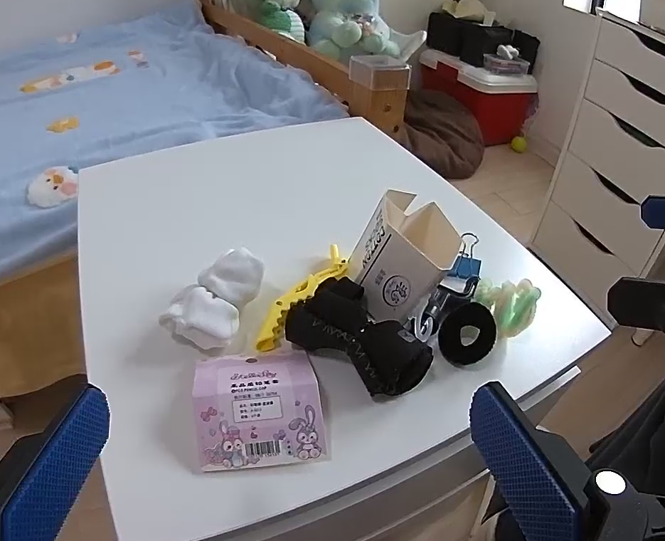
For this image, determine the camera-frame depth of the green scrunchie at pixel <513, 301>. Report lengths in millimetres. 255 millimetres
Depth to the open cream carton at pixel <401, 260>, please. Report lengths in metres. 0.24 metres
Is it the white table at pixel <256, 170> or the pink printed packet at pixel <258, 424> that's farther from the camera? The white table
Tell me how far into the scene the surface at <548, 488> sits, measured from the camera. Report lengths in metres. 0.07 metres
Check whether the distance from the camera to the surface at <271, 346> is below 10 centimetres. No
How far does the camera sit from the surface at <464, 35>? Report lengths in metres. 1.46 metres
